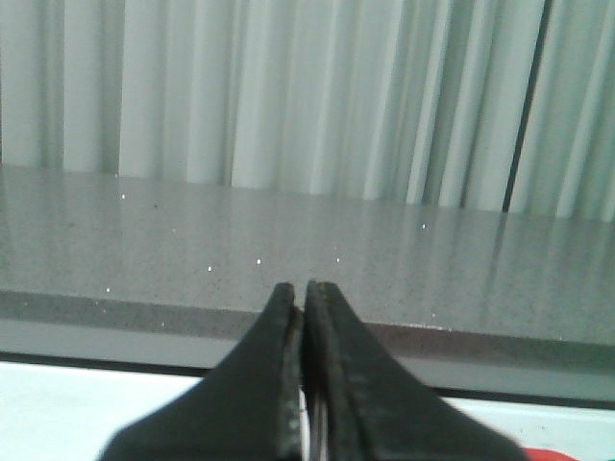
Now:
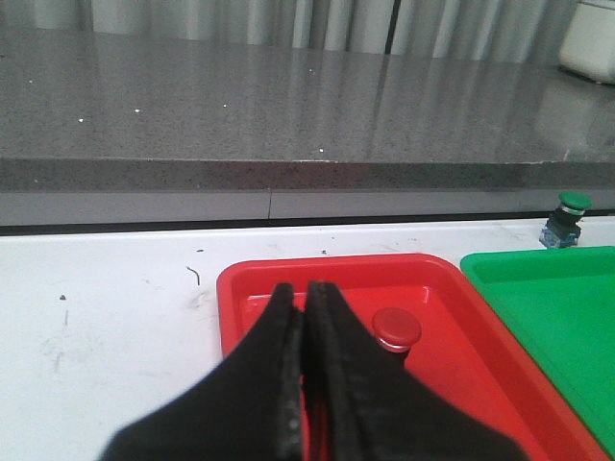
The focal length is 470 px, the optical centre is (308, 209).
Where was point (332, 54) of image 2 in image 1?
[445, 210]
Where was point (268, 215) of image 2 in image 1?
hidden
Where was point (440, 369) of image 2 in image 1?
out of view
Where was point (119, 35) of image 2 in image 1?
[252, 189]
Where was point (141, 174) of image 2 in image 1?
hidden
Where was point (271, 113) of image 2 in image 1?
[382, 270]
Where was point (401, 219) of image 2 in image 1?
[525, 401]
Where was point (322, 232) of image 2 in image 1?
hidden
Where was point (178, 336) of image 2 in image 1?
out of view
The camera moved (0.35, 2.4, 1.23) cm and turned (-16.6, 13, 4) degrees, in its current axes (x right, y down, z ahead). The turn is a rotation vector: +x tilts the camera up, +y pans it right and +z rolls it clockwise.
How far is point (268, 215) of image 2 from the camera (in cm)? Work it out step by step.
Match in image 1: hidden, so can't triangulate
Depth: about 61.2 cm
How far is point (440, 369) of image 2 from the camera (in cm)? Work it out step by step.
Match in image 1: out of view, so can't triangulate
Depth: about 43.0 cm
